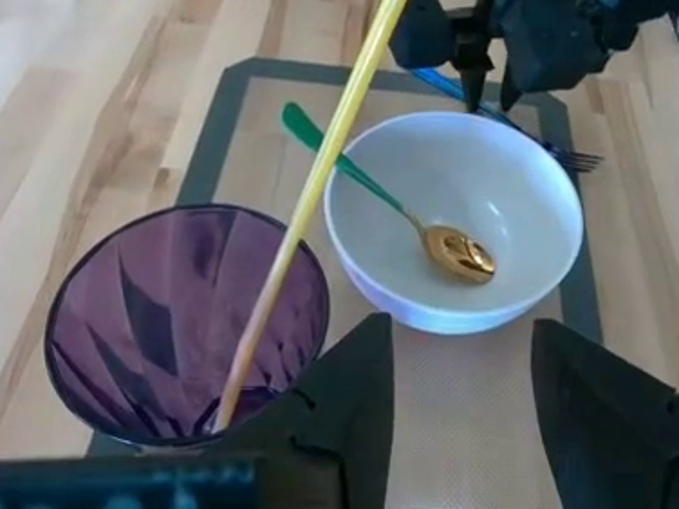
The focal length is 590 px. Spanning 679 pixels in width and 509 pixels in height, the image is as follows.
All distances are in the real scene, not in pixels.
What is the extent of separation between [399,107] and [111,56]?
0.269 m

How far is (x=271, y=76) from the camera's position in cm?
54.5

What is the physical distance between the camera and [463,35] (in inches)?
15.82

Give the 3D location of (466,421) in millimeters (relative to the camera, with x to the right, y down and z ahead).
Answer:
(82, 107, 370)

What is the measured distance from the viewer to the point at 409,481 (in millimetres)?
350

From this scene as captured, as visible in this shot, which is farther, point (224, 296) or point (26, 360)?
point (26, 360)

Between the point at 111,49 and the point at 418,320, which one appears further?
the point at 111,49

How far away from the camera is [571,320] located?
406 millimetres

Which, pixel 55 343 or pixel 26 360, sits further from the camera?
pixel 26 360

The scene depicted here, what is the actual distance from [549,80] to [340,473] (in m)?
0.322

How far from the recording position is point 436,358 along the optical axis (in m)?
0.396

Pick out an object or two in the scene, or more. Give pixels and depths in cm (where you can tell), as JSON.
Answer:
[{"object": "purple cup", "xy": [186, 325], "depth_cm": 28.6}, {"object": "yellow stick", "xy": [340, 109]}, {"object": "green handle", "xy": [356, 174], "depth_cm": 37.5}]

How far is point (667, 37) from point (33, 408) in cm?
68.6

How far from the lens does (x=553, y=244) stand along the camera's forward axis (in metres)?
0.367

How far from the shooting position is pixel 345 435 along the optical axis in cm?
6.4

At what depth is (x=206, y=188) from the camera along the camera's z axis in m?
0.469

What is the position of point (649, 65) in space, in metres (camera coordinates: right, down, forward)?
(0.327, -0.200, 0.577)

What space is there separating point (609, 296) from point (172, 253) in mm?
312
